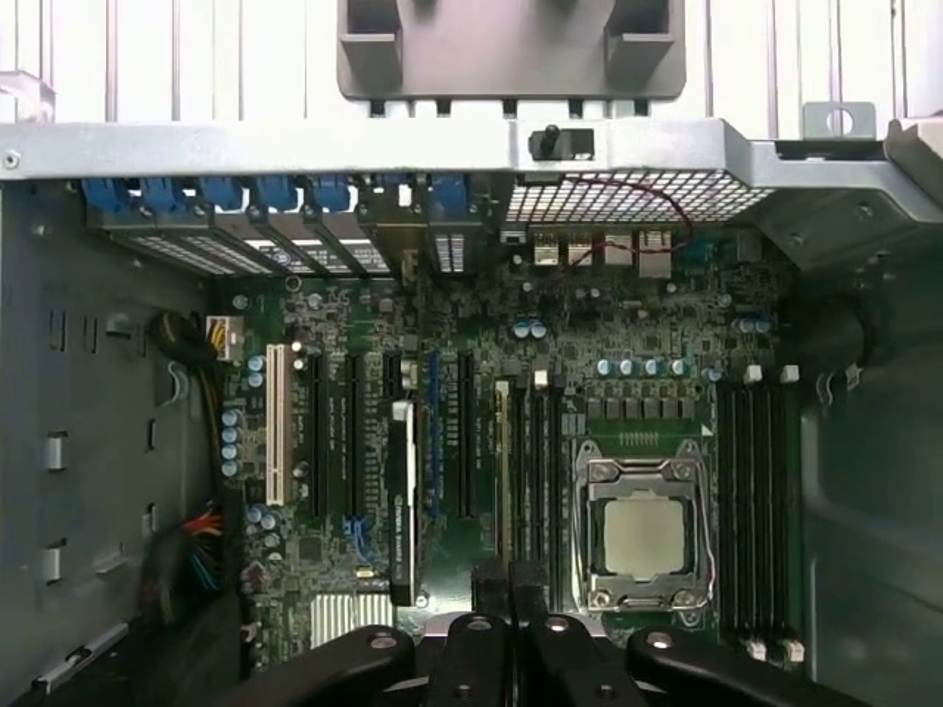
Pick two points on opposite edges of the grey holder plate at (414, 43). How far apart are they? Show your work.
Real size ≈ 20.3 cm
Edges: (338, 50), (684, 50)
Size in pixels = 684 - 338 = 346 px
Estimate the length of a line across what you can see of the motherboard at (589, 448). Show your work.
Real size ≈ 31.5 cm
Edges: (223, 455), (797, 445)
Size in pixels = √((797 - 223)² + (455 - 445)²) = 574 px
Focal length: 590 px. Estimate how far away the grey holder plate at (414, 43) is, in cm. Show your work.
Distance from the camera = focal length · real size / size in pixels = 590 · 20.3 / 346 = 34.6 cm
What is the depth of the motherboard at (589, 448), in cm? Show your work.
Distance from the camera = focal length · real size / size in pixels = 590 · 31.5 / 574 = 32.4 cm
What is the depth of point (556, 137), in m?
0.174
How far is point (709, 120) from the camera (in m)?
0.176
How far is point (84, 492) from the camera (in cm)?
21.7
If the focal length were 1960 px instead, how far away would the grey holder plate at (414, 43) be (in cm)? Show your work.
Distance from the camera = focal length · real size / size in pixels = 1960 · 20.3 / 346 = 115.0 cm
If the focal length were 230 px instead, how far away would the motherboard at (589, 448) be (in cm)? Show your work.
Distance from the camera = focal length · real size / size in pixels = 230 · 31.5 / 574 = 12.6 cm
